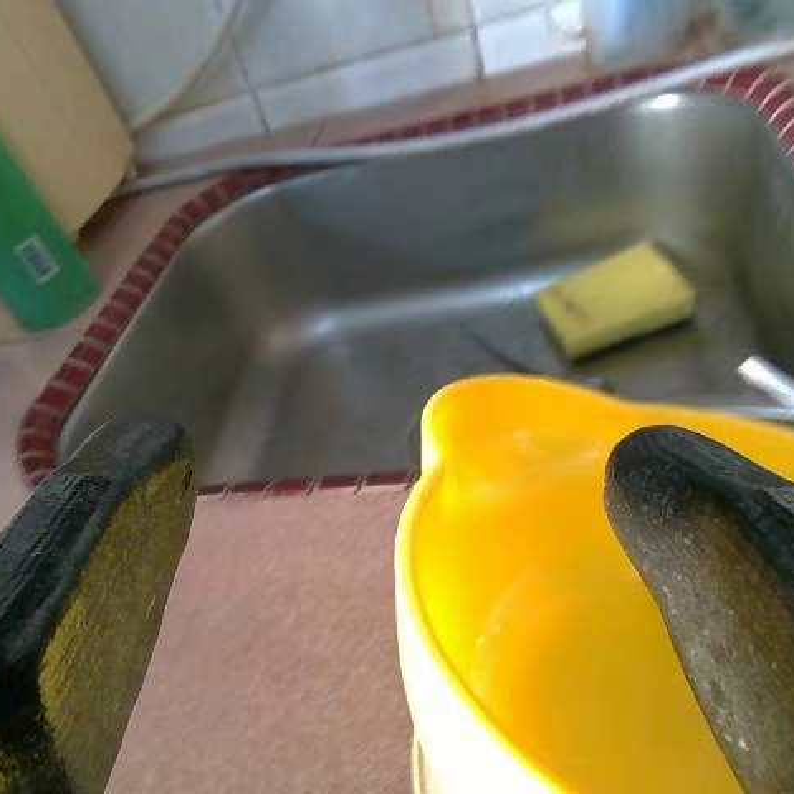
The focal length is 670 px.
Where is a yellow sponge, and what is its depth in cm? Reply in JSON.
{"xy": [636, 293], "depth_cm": 47.1}
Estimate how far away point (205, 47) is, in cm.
54.1
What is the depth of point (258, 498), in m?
0.264
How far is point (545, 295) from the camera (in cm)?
50.7
